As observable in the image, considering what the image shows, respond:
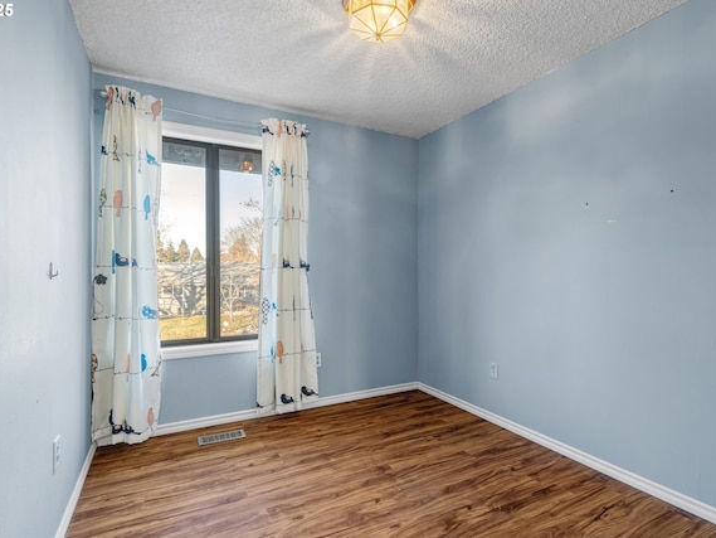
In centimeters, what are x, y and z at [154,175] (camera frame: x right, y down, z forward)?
(-149, -68, 271)

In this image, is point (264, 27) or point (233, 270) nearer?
point (264, 27)

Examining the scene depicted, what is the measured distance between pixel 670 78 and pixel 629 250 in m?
0.95

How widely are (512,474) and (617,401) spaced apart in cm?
77

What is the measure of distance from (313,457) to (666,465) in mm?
2023

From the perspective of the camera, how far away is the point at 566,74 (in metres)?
2.52

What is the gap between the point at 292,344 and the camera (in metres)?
3.14

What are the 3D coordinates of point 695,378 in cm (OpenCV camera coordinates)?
(174, 57, 191)

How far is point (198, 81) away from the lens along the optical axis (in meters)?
2.76

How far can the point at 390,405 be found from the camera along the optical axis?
342cm

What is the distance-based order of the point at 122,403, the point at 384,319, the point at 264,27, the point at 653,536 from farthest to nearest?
the point at 384,319, the point at 122,403, the point at 264,27, the point at 653,536

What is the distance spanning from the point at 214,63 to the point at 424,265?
2530 millimetres

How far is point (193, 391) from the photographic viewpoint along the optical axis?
2909 millimetres

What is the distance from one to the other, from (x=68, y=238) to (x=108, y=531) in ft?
4.75

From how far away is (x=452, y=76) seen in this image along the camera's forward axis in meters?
2.68

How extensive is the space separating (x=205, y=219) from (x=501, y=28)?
2.49 meters

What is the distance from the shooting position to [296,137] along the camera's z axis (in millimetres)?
3183

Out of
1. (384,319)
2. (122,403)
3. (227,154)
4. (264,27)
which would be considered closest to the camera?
(264,27)

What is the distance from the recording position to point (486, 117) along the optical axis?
3143mm

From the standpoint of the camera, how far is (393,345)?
3.78 meters

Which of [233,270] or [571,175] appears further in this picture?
[233,270]

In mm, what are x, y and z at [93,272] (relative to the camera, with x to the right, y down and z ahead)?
(-1791, 26, 2511)

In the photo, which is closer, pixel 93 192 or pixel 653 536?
pixel 653 536
